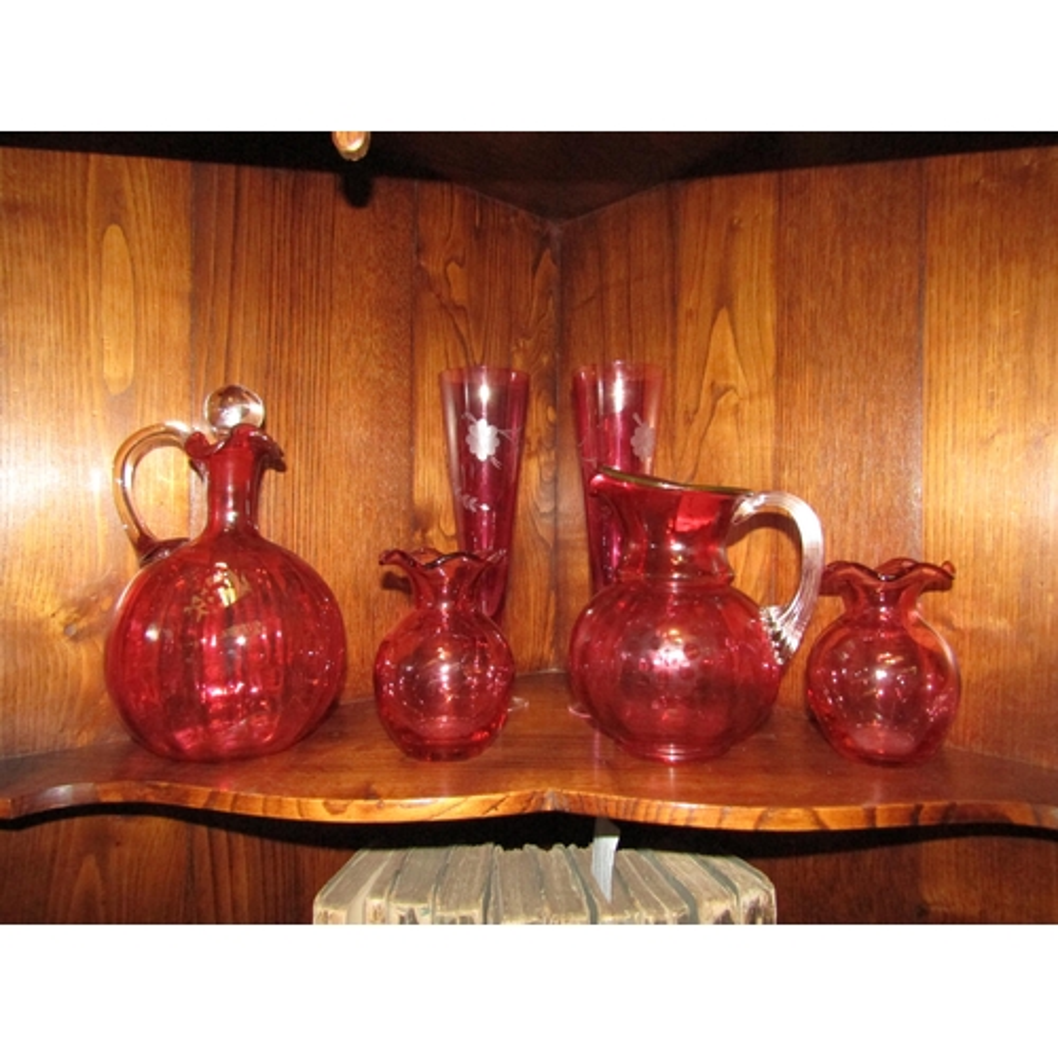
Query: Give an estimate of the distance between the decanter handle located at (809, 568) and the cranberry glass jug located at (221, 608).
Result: Just about 33.6 cm.
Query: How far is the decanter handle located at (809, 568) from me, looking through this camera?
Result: 54.7 cm.
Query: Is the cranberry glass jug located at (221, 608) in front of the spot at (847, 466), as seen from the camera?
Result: Yes.
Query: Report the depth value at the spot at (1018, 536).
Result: Estimated at 54.6 cm.
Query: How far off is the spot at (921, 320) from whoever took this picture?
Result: Looks like 58.3 cm.
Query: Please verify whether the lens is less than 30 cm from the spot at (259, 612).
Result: No.
